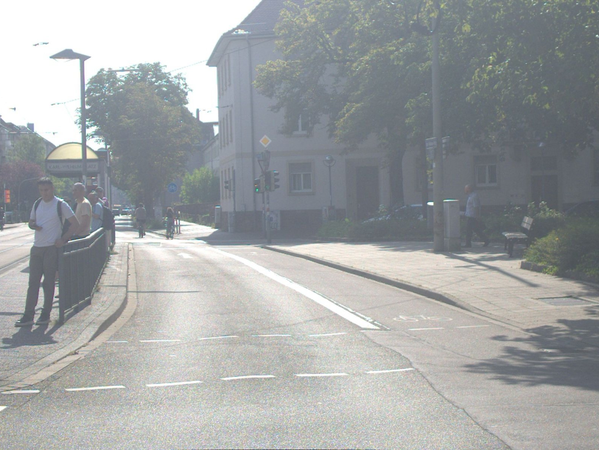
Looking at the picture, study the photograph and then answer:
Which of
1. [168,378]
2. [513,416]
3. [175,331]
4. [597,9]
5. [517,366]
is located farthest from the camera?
[597,9]

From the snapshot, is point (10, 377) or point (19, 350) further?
point (19, 350)

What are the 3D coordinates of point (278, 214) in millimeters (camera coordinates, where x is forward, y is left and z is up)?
(53960, 892, 435)

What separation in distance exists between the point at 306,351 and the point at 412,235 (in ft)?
93.9

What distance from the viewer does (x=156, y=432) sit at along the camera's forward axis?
881 centimetres

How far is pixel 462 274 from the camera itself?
80.5 ft

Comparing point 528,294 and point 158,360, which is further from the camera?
point 528,294

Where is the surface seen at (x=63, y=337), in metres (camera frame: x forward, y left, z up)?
(14.58, 2.69, -1.27)

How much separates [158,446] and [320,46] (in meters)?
58.8

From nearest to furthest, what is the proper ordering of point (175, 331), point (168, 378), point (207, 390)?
1. point (207, 390)
2. point (168, 378)
3. point (175, 331)

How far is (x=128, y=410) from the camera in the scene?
31.6 feet

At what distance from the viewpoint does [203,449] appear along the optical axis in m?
8.03

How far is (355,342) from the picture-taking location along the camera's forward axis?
1475 cm

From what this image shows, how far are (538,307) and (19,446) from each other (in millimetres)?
11631

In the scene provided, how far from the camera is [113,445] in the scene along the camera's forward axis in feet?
26.7

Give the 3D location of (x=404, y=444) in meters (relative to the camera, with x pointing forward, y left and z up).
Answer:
(8.18, -0.67, -1.39)

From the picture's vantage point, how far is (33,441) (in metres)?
8.35

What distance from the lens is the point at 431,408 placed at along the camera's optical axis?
973cm

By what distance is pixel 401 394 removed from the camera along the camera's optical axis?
10375mm

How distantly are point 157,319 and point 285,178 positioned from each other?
120 feet

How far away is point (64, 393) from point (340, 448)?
10.7ft

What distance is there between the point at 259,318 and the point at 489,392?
25.9ft

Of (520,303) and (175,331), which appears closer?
(175,331)
